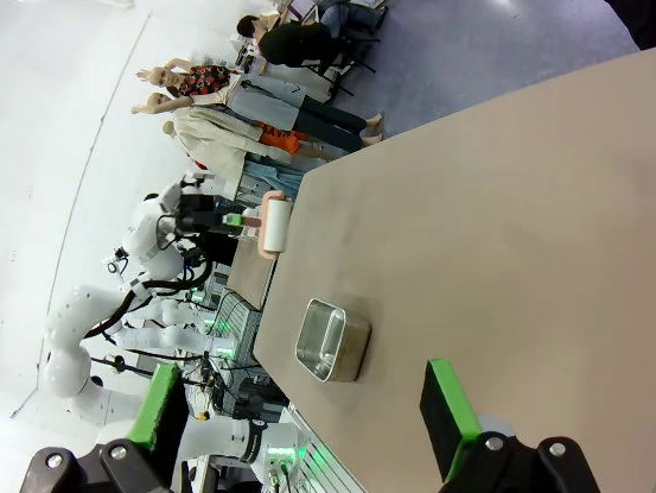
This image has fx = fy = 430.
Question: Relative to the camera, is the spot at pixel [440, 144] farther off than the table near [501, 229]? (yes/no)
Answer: yes

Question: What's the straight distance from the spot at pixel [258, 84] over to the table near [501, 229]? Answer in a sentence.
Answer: The distance of the spot at pixel [258, 84] from the table near [501, 229] is about 244 centimetres.

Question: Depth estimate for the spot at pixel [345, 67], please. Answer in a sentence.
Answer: From the viewpoint of this photo, the spot at pixel [345, 67] is 425 centimetres away.

